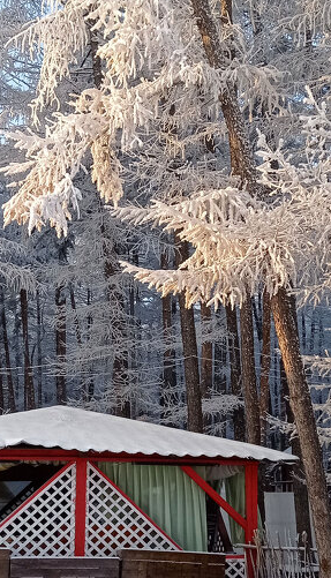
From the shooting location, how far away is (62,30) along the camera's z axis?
9522mm

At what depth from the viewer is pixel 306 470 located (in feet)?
34.2

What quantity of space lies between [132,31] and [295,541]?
6.24 meters

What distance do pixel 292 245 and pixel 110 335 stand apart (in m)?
12.2

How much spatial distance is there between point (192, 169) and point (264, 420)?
5503mm

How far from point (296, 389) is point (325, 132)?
3426 millimetres

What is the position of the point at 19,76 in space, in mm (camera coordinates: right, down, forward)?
(-3015, -4369, 19844)

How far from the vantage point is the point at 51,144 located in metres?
9.67

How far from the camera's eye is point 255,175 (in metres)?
10.4

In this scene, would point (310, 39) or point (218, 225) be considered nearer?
point (218, 225)

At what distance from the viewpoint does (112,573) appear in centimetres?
970

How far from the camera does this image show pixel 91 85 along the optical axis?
19.9 m

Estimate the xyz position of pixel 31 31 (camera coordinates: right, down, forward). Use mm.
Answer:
(-1332, -2560, 9595)

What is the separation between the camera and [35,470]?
55.1ft

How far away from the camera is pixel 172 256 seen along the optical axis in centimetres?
2586

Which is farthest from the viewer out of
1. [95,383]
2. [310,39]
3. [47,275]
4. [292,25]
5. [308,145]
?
[95,383]

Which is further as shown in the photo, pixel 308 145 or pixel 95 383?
pixel 95 383

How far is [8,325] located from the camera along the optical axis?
38930mm

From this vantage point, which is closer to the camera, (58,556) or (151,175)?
(58,556)

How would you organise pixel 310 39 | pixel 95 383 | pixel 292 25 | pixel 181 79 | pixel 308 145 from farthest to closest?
pixel 95 383 > pixel 310 39 > pixel 292 25 > pixel 181 79 > pixel 308 145

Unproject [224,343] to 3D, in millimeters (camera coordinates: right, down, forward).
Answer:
(1527, 1408, 25182)

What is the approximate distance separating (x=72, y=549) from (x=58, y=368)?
14.1m

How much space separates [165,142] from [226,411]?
706cm
